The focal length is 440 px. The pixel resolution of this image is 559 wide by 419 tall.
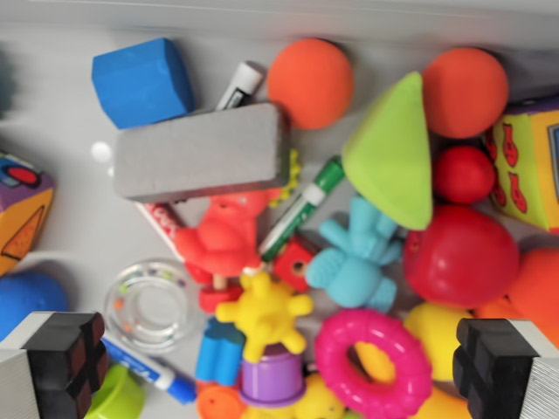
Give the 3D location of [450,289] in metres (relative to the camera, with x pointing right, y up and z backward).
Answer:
(0.115, -0.055, -0.310)

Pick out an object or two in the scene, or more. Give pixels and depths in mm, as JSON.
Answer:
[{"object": "bin", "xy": [70, 201], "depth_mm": 366}, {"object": "knobbly yellow toy", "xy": [262, 316], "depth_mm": 335}]

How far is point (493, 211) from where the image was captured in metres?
0.356

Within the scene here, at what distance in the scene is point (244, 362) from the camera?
363mm

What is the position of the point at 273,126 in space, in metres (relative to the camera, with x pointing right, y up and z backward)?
(-0.007, 0.054, -0.281)

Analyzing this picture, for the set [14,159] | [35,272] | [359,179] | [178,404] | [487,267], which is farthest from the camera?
[178,404]

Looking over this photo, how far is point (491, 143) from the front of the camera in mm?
321

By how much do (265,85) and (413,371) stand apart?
9.32 inches

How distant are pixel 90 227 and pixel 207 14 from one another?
0.205 metres

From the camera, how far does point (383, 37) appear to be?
29.6 centimetres

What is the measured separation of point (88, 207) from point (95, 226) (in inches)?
0.67

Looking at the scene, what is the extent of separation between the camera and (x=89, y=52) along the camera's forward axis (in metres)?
0.334

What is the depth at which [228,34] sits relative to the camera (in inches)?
12.46

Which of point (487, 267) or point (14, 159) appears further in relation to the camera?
point (14, 159)

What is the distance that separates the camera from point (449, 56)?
291 mm

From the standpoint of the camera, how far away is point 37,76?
341 millimetres

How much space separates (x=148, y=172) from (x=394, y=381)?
0.241 m

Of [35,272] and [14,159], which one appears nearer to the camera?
[14,159]
